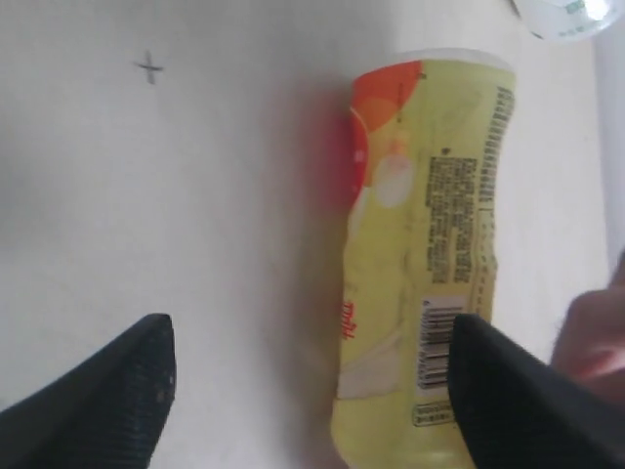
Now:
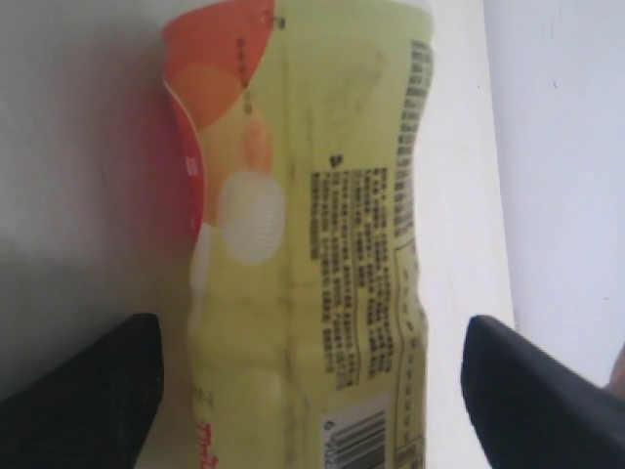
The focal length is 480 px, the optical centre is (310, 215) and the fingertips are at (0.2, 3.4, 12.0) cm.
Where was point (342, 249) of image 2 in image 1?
[444, 203]
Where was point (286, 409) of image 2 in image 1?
[401, 290]
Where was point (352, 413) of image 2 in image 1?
[441, 300]
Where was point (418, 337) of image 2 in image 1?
[488, 267]
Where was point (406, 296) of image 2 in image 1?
[483, 240]
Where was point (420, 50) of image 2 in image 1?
[503, 92]
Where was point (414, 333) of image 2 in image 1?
[486, 263]
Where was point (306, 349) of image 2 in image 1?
[417, 256]
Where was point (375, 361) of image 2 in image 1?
[458, 272]
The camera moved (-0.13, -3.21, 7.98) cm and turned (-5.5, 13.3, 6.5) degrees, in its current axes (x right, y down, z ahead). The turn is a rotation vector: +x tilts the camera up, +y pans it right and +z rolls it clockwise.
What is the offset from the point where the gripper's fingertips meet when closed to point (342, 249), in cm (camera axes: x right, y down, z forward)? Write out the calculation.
Match in image 1: (444, 203)
Lens distortion: small
With the camera's turn undone = (444, 203) rotated by (5.5, -13.3, -6.5) degrees = (325, 149)
Parallax in y = 149 - 249 = -100 px
Pixels from centre = 149 - 215 = -66 px
Depth = (focal length × move down - pixels from centre × move ahead) / parallax = (480 × (-3.21) - (-66) × 7.98) / (-100) = (-1540.8 - (-526.68)) / (-100) = -1014.12 / (-100) = 10.1 cm
Right of the camera = (x - centre x) × depth / focal length = (342 - 310) × 10.1 / 480 = 0.7 cm
Down from the camera = (y - centre y) × depth / focal length = (249 - 215) × 10.1 / 480 = 0.7 cm
From the fingertips = (right, down, depth) - fingertips = (0.7, 0.7, 10.1) - (0.2, 3.4, 12.0) = (0.5, -2.7, -1.9) cm
Would closing now pinch that exact spot? no
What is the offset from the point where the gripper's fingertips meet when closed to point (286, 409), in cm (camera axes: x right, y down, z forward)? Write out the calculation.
Match in image 1: (401, 290)
Lens distortion: small
With the camera's turn undone = (401, 290) rotated by (5.5, -13.3, -6.5) degrees = (293, 238)
Parallax in y = 238 - 409 = -171 px
Pixels from centre = 238 - 215 = 23 px
Depth = (focal length × move down - pixels from centre × move ahead) / parallax = (480 × (-3.21) - 23 × 7.98) / (-171) = (-1540.8 - 183.54) / (-171) = -1724.34 / (-171) = 10.1 cm
Right of the camera = (x - centre x) × depth / focal length = (286 - 310) × 10.1 / 480 = -0.5 cm
Down from the camera = (y - centre y) × depth / focal length = (409 - 215) × 10.1 / 480 = 4.1 cm
From the fingertips = (right, down, depth) - fingertips = (-0.5, 4.1, 10.1) - (0.2, 3.4, 12.0) = (-0.7, 0.7, -1.9) cm
Would closing now pinch that exact spot? yes
